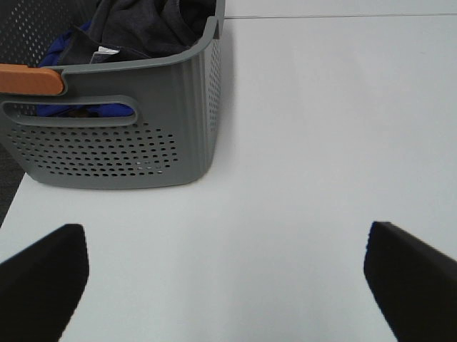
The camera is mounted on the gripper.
left/right shift for the grey perforated basket @ 121,135 (m; use signs: + is left) = 0.101
end effector approach offset of the grey perforated basket @ 121,135 (m) = 0.234
